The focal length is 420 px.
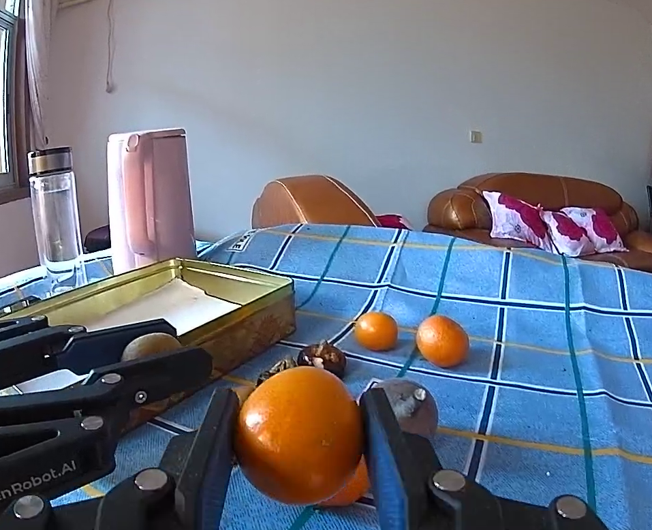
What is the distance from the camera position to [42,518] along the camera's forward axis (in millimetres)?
52

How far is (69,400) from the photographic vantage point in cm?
11.2

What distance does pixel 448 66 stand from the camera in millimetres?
2683

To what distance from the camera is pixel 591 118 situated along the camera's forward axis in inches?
118.71

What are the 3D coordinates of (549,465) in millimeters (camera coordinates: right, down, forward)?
(143, 122, 213)

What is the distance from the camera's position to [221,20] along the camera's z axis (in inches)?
89.97

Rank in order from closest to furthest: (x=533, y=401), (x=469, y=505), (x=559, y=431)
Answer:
(x=469, y=505) < (x=559, y=431) < (x=533, y=401)

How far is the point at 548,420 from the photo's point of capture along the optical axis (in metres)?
0.259

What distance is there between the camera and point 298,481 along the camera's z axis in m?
0.090

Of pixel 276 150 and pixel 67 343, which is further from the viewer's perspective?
pixel 276 150

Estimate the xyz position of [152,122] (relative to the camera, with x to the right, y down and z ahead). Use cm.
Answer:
(-107.0, -91.6, 236.8)

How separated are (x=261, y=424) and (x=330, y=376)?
24 mm

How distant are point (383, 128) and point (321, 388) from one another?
2798 millimetres

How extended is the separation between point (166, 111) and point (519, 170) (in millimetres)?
2587

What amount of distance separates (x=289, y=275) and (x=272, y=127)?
2.201 m

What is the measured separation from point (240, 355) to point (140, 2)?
2744 mm

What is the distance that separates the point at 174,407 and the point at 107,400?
0.597ft

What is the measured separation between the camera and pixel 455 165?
2.873m

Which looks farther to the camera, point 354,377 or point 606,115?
point 606,115

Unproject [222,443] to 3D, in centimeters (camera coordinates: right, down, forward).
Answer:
(-2.4, 4.2, 8.9)

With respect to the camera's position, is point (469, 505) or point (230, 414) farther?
point (230, 414)

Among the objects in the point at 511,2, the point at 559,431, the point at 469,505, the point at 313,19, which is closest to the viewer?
the point at 469,505

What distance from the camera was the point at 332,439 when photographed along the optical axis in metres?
0.095
